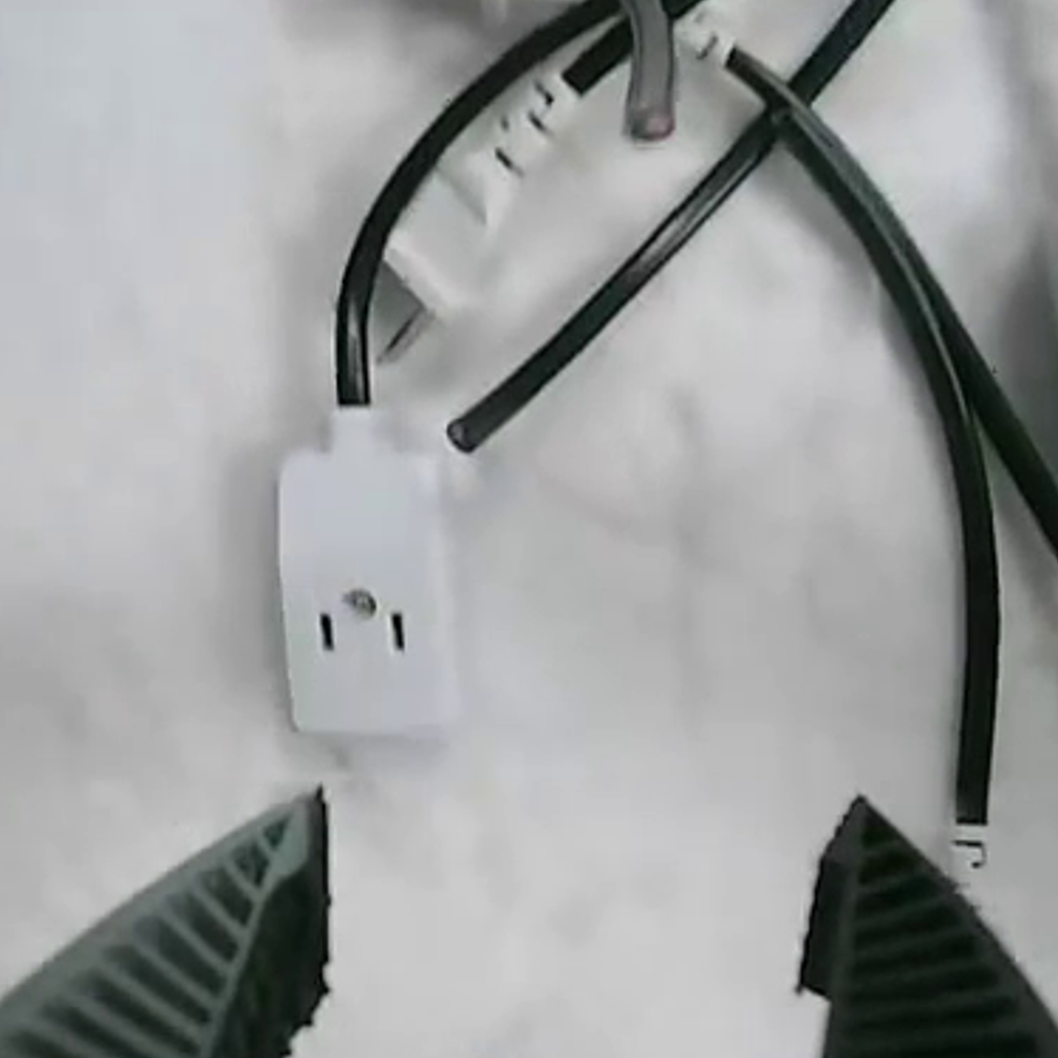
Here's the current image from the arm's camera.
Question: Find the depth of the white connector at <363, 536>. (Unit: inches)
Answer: Around 8.5 in

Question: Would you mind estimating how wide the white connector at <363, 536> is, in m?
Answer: Around 0.029 m

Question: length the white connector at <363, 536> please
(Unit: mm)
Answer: Around 57 mm

